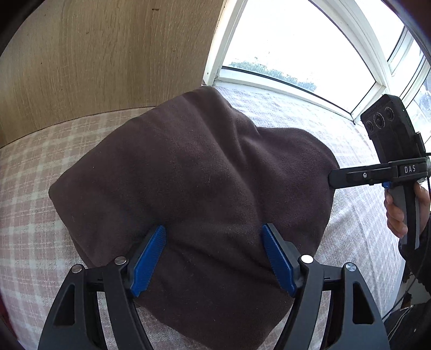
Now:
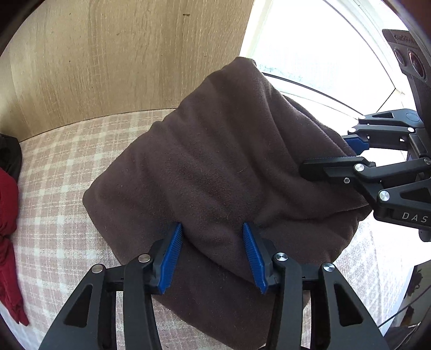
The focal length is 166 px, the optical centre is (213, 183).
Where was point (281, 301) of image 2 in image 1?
on the gripper
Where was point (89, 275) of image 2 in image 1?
on the gripper
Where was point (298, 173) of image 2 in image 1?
moved
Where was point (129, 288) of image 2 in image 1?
on the gripper
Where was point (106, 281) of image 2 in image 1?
on the gripper
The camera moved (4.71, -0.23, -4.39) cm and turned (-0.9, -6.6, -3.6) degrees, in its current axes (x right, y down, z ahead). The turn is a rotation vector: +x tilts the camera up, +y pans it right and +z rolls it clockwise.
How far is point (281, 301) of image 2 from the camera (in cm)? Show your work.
Match in image 1: it moves with the camera, so can't triangulate
Depth ≈ 5.0 cm
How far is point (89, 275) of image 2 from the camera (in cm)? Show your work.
Match in image 1: it moves with the camera, so can't triangulate
Depth ≈ 5.6 cm
